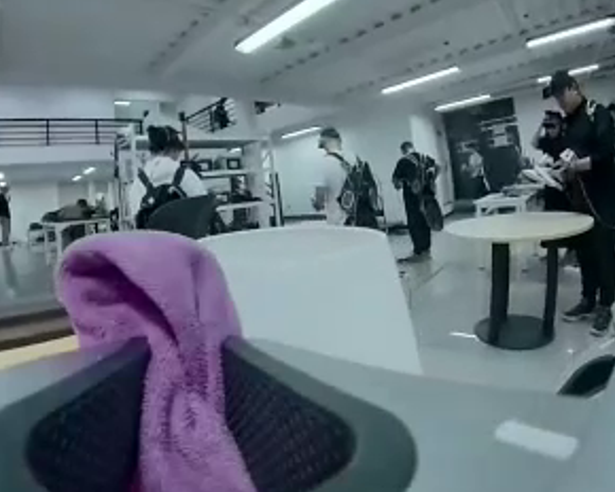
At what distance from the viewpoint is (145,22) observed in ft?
7.438

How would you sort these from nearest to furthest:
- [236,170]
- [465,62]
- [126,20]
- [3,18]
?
[3,18] → [126,20] → [236,170] → [465,62]

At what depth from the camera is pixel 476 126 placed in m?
5.457

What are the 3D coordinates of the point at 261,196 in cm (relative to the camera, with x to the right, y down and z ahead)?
(-59.7, -67.0, 433.9)

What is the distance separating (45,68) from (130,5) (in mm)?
1400

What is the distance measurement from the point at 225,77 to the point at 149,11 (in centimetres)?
194.8

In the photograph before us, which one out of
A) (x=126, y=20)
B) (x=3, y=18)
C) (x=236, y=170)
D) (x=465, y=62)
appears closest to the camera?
(x=3, y=18)

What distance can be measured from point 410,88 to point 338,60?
5.591ft

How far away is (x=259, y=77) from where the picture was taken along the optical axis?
175.04 inches

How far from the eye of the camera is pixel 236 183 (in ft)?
13.441

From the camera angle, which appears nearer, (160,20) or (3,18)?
(3,18)

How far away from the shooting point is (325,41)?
3.727 meters

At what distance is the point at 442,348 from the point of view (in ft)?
7.514

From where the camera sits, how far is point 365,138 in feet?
17.963

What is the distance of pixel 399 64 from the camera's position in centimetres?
491.7

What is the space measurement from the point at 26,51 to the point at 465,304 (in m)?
4.888

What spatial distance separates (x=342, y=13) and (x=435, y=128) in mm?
3173

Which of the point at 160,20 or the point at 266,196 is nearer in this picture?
the point at 160,20

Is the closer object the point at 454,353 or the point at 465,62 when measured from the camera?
the point at 454,353

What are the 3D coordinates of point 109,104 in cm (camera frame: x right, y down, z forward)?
(-312.0, -228.9, 414.5)

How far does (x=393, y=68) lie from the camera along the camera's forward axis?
5.021 m

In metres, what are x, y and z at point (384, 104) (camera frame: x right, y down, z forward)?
(1.419, -2.302, 5.337)

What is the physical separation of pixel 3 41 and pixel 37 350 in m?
3.087
